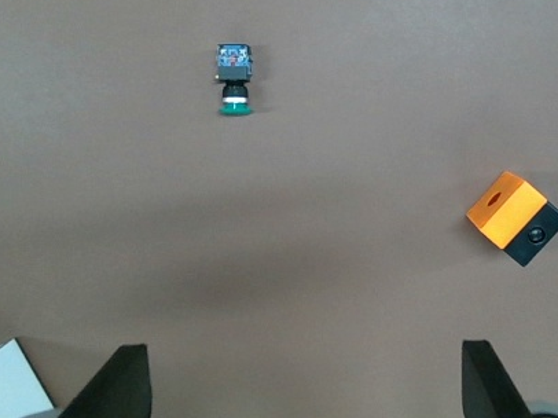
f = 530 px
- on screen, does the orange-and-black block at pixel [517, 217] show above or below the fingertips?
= above
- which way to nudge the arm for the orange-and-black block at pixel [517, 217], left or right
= right
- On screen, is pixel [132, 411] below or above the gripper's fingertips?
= below
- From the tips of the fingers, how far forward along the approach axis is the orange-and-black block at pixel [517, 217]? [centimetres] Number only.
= 39.0
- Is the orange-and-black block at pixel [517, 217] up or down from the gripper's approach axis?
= down
